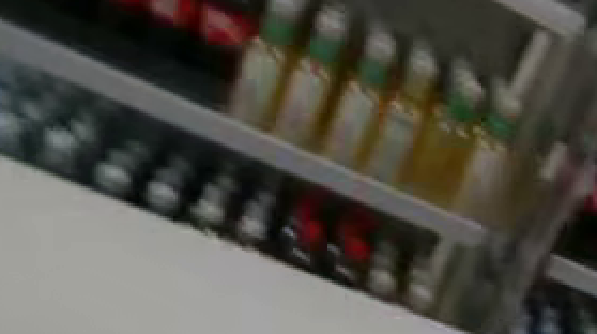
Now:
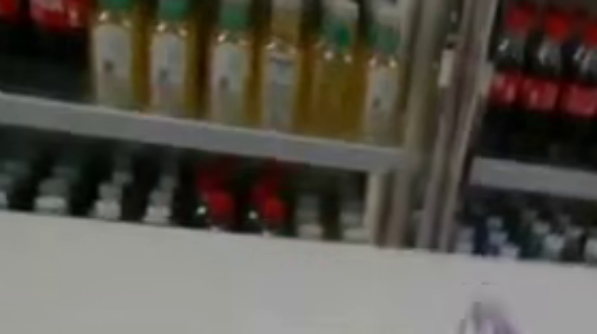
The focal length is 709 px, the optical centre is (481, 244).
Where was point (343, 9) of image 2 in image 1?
[470, 90]
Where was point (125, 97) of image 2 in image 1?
[256, 116]
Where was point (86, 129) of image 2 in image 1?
[214, 136]
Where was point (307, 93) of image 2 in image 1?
[417, 154]
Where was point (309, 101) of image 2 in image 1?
[416, 162]
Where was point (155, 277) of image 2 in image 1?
[276, 306]
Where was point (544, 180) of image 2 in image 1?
out of view
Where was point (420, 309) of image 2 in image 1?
out of view
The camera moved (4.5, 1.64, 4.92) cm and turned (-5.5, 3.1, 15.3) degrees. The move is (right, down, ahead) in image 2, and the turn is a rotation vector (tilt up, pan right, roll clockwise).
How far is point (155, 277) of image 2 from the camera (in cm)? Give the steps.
Same point in image 1: (276, 306)
Lens distortion: small
With the camera's turn undone = (276, 306) rotated by (5.5, -3.1, -15.3) degrees = (251, 296)
Disparity in x = 251 - 155 = 96 px
Pixels from centre = 251 - 481 = -230 px
Depth = (focal length * move right - pixels from centre * move ahead) / disparity = (709 * 4.5 - (-230) * 4.92) / 96 = (3190.5 - (-1131.6)) / 96 = 4322.1 / 96 = 45.0 cm
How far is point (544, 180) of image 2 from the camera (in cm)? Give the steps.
Same point in image 1: out of view, so can't triangulate
Estimated depth: about 116.3 cm
